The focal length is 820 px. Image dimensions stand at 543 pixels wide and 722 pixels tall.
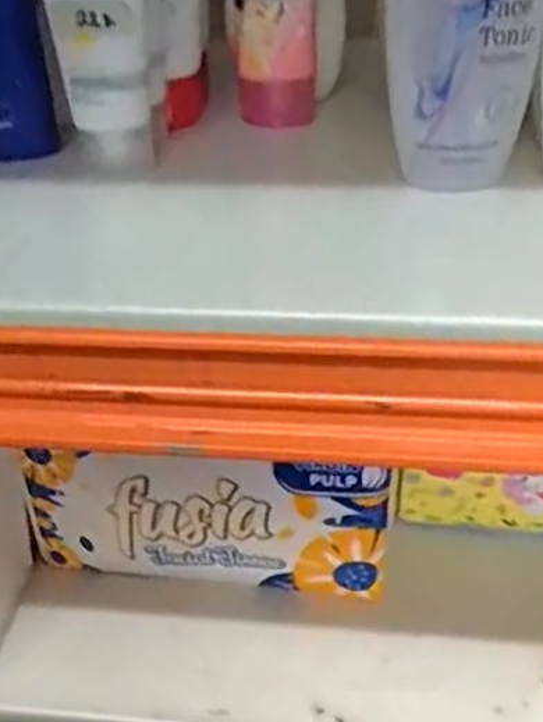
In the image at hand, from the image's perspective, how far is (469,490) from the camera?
16.01 inches

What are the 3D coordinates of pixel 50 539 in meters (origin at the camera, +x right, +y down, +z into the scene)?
(-0.108, 0.088, 0.400)

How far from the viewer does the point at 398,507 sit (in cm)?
42.1

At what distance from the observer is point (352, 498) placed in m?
0.350

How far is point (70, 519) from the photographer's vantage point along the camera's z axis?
0.388 meters

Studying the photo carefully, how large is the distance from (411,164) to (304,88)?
9.8 cm

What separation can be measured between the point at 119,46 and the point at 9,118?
0.077 meters

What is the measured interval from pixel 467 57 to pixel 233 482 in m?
0.190

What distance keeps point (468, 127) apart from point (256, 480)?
6.48 inches

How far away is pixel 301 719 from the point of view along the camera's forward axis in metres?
0.337

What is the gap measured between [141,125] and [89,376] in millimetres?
129

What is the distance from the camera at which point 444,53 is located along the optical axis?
0.268 m

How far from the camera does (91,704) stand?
0.355 m

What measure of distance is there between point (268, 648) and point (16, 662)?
11.3 cm

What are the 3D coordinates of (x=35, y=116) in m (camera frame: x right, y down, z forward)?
(-0.099, -0.102, 0.346)

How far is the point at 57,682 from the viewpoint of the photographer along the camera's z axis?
35.7 centimetres

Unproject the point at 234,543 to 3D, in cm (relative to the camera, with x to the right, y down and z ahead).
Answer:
(-1.7, 8.4, 37.4)

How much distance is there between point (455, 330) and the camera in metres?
0.213
